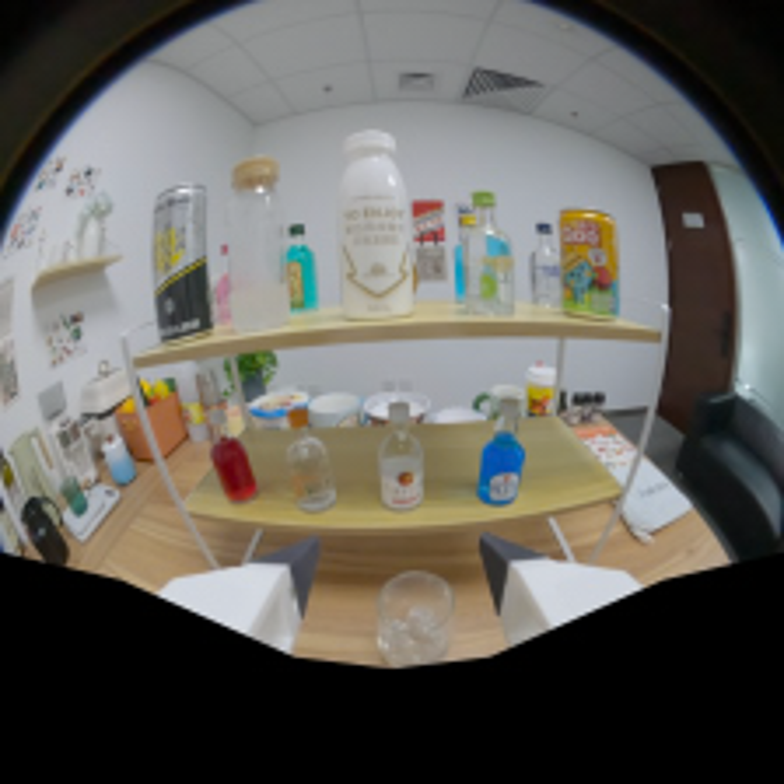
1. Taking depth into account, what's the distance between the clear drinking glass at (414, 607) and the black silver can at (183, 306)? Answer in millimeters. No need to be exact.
348
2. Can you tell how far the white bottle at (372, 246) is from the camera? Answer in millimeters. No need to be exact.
185
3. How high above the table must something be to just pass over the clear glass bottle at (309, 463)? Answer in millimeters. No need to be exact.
250
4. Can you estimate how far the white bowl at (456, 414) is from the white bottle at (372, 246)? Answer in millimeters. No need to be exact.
587
